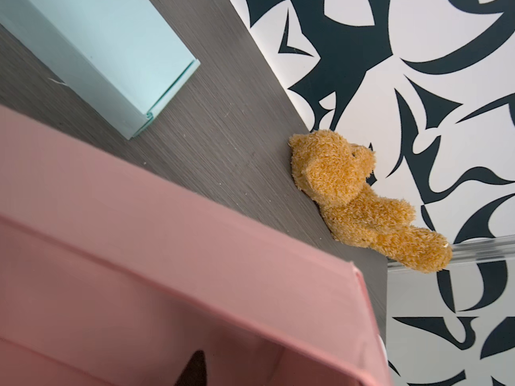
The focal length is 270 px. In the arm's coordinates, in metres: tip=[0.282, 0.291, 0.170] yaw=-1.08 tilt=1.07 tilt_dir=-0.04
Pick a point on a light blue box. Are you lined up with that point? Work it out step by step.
Light blue box: pixel (81, 16)
Spot straight below the gripper: (105, 344)
Error right in the image ≈ -0.074 m
Error up in the image ≈ 0.220 m
Image right, in the arm's axes = (cos(yaw), sin(yaw)) = (cos(-1.08), sin(-1.08)) = (0.471, -0.882)
Image up, in the arm's axes = (-sin(yaw), cos(yaw)) = (0.882, 0.471)
Move = error right · image right + error up · image up = -0.074 · (0.471, -0.882) + 0.220 · (0.882, 0.471) = (0.159, 0.169) m
New position = tip + move = (0.282, 0.291) + (0.159, 0.169) = (0.441, 0.460) m
Length of the move = √(0.159² + 0.169²) = 0.232 m
Lined up (within 0.02 m)? 0.232 ≥ 0.02, so no
